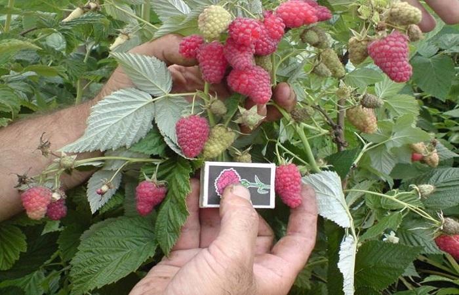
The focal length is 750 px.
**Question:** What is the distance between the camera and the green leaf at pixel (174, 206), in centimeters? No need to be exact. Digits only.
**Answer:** 57

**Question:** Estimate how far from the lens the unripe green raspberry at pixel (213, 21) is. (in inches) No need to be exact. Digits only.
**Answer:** 21

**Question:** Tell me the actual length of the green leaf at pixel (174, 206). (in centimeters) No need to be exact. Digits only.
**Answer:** 7

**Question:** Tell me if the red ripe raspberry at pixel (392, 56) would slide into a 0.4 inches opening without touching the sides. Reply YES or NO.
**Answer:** NO

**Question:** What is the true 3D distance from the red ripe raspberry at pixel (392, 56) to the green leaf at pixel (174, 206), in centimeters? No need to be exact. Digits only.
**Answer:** 19

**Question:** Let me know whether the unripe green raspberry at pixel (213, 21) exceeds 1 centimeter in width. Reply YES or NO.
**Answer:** YES

